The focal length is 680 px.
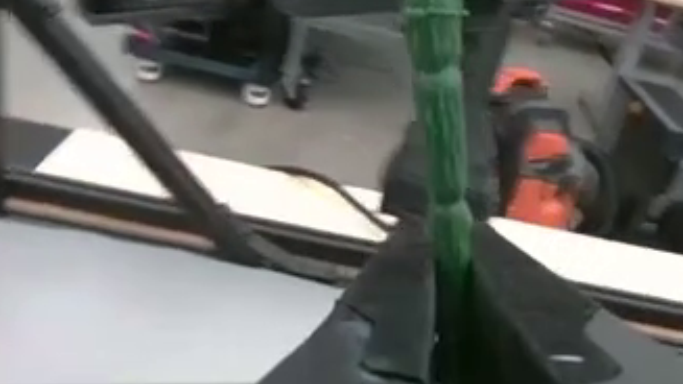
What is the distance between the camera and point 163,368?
469mm

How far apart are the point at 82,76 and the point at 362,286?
17.82 inches

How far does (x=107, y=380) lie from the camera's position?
0.456 metres

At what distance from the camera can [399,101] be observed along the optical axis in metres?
3.032

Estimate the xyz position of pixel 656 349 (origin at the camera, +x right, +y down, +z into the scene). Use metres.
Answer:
(0.031, 0.016, 0.067)

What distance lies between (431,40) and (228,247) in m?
0.478

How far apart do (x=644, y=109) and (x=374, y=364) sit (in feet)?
7.628

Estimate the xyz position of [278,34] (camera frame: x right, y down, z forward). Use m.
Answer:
(-0.257, -0.659, 2.787)

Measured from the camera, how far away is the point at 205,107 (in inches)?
103.89

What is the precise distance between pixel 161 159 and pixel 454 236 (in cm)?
44.9

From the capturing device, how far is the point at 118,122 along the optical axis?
1.637 feet

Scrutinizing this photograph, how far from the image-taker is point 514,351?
0.072 metres

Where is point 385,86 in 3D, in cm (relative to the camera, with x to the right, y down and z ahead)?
(21.0, -49.9, 314.4)

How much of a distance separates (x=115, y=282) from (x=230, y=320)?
9.3 centimetres

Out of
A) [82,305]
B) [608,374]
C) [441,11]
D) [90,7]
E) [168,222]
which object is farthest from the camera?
[168,222]

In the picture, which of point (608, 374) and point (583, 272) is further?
point (583, 272)

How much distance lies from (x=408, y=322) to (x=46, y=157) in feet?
2.128

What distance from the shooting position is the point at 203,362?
479 millimetres

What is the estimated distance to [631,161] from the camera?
2169 millimetres

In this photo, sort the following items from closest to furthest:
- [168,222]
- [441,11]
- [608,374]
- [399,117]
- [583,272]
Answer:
[608,374] < [441,11] < [168,222] < [583,272] < [399,117]

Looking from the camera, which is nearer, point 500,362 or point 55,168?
point 500,362

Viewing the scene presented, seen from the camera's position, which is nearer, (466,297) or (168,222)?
(466,297)

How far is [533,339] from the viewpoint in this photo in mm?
69
